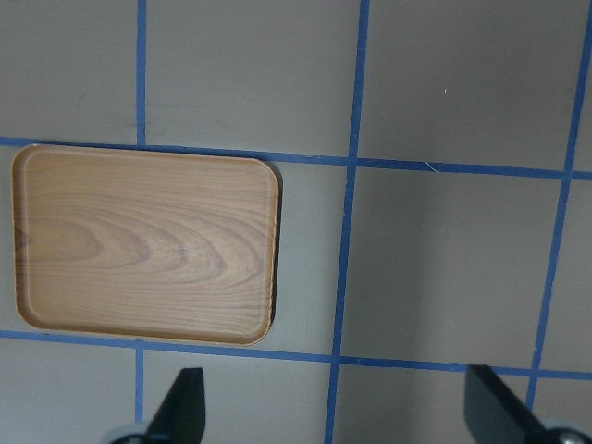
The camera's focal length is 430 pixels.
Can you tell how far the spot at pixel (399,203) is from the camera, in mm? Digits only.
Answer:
498
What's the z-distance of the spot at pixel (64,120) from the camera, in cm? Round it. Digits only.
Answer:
50
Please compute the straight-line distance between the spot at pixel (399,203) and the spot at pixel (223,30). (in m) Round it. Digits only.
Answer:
0.28
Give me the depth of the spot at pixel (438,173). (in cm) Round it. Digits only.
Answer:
49
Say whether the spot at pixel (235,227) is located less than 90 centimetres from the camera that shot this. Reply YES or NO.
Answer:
YES.
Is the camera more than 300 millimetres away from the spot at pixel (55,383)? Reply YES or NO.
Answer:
YES.
